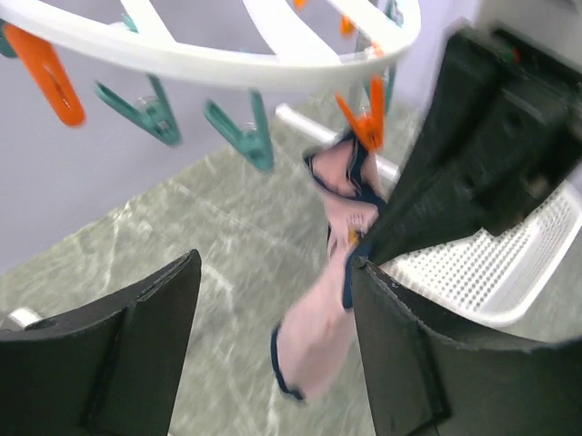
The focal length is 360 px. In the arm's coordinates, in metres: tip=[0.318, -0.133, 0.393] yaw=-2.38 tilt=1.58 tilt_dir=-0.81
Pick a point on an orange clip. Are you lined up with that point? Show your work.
Orange clip: pixel (35, 52)
Going straight down, the gripper lands at: (271, 428)
Gap right in the picture ≈ -0.120 m
Gap up in the picture ≈ 0.087 m
Picture right, in the arm's axes = (cos(yaw), sin(yaw)) = (cos(-2.38), sin(-2.38)) = (-0.724, -0.690)
Picture up, in the arm's axes = (-sin(yaw), cos(yaw)) = (0.690, -0.724)
Move = gap right × picture right + gap up × picture up = -0.120 × (-0.724, -0.690) + 0.087 × (0.690, -0.724) = (0.147, 0.020) m
New position = tip + move = (0.318, -0.133) + (0.147, 0.020) = (0.465, -0.113) m
Distance to move = √(0.147² + 0.020²) = 0.148 m
Lined up (within 0.02 m)? 0.148 ≥ 0.02, so no
